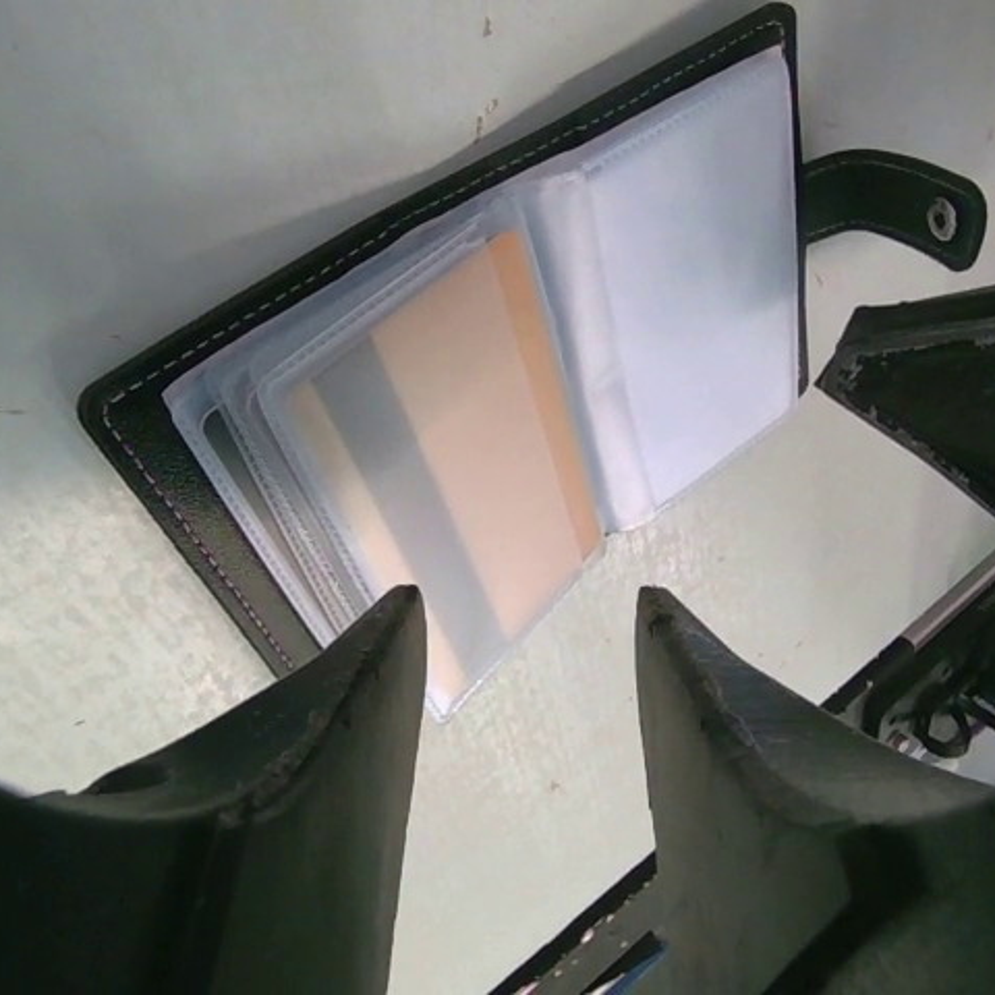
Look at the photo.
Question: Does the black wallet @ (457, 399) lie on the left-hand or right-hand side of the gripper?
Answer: left

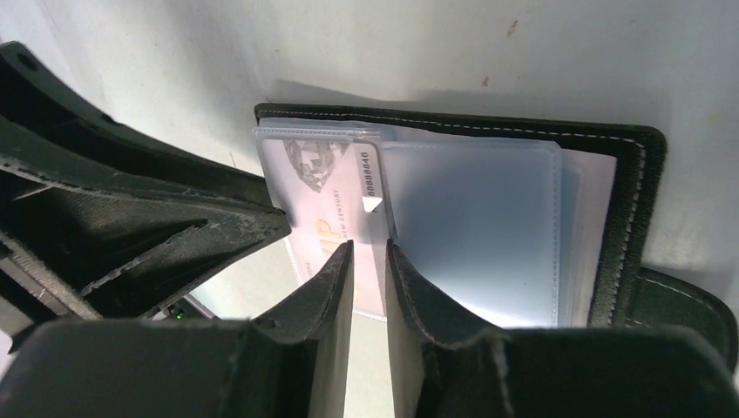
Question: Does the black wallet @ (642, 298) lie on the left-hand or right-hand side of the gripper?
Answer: right

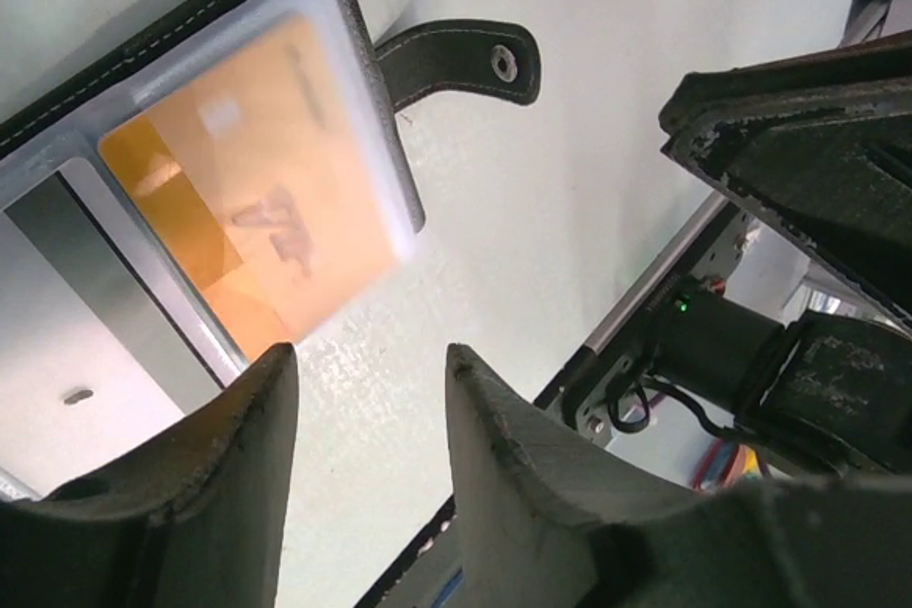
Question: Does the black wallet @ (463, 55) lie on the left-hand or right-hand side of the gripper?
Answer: right

